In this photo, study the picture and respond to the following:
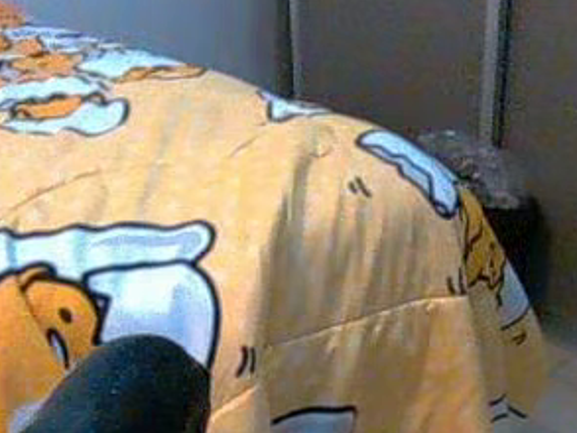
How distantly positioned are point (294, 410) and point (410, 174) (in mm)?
245

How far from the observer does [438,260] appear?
0.71 metres

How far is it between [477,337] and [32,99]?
1.769 ft

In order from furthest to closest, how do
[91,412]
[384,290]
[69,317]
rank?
[384,290] → [69,317] → [91,412]

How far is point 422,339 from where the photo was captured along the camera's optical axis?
0.71 metres

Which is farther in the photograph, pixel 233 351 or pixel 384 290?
pixel 384 290

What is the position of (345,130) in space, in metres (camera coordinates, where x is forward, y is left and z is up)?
(0.772, -0.054, 0.079)

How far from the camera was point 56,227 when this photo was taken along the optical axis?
0.61 m

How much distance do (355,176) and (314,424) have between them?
0.710 ft

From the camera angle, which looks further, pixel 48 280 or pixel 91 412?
pixel 48 280

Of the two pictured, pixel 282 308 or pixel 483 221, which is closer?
pixel 282 308

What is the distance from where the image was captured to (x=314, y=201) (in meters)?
0.67

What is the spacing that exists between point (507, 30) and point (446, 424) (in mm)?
937

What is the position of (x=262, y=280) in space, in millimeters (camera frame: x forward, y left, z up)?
(591, 19, -48)

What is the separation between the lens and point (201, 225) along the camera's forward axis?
24.77 inches

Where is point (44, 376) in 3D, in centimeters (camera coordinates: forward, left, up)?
(53.5, 15.7, -10.5)

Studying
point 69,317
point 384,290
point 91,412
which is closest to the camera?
point 91,412

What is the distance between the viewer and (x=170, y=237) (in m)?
0.62

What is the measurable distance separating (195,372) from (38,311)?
480 mm

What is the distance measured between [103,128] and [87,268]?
0.24 m

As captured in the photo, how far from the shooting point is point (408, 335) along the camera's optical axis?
699 mm

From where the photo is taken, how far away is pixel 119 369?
86 millimetres

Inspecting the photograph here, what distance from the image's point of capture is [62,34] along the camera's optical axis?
4.449 feet
